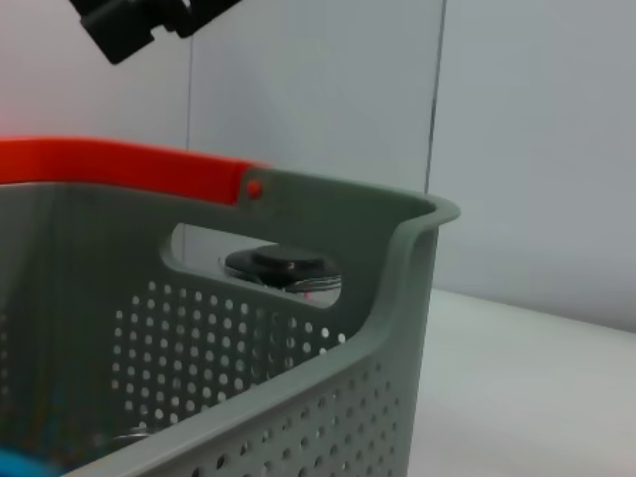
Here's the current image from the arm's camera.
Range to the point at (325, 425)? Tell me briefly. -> Around 28.6 cm.
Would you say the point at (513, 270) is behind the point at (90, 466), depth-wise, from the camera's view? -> yes
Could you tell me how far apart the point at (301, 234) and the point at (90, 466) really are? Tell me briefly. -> About 23.0 cm, straight-line.
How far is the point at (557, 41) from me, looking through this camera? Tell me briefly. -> Its depth is about 82.4 cm.
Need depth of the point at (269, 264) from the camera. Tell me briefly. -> About 53.3 cm.
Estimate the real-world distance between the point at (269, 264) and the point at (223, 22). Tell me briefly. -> I'd say 17.9 cm.
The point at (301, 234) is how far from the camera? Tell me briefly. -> The point at (301, 234) sits about 41.8 cm away.
